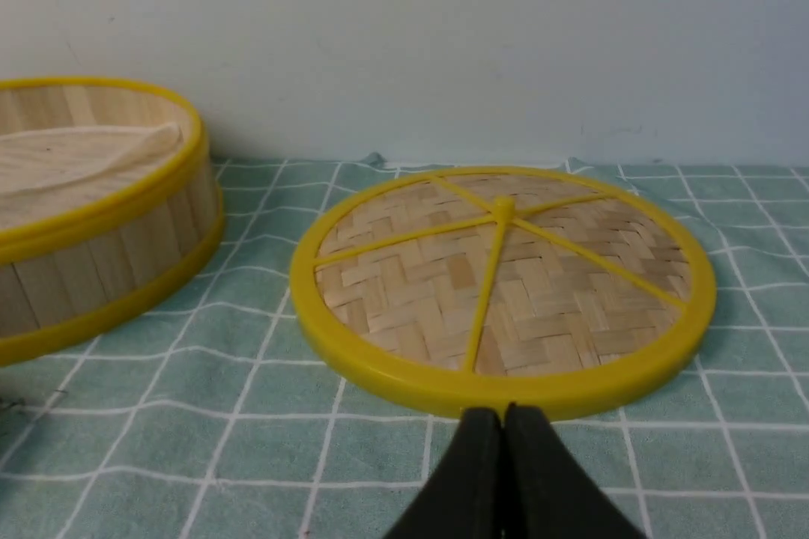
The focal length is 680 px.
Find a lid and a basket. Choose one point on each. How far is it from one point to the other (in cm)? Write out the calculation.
Lid: at (504, 274), depth ≈ 37.9 cm
Basket: at (104, 204), depth ≈ 36.0 cm
Difference across the image ≈ 21.4 cm
Depth difference = 37.9 − 36.0 = 1.9 cm
Distance = √(difference across the image² + depth difference²) = √(21.4² + 1.9²) = 21.5 cm
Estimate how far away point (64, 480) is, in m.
0.30
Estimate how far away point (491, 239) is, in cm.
40.3
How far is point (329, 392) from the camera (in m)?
0.34
